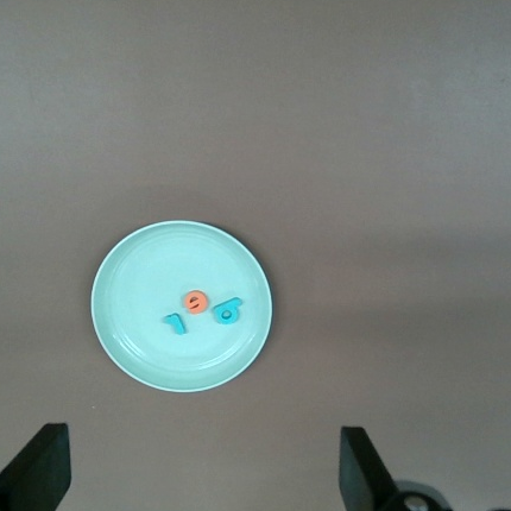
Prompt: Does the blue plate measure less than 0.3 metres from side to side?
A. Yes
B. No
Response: A

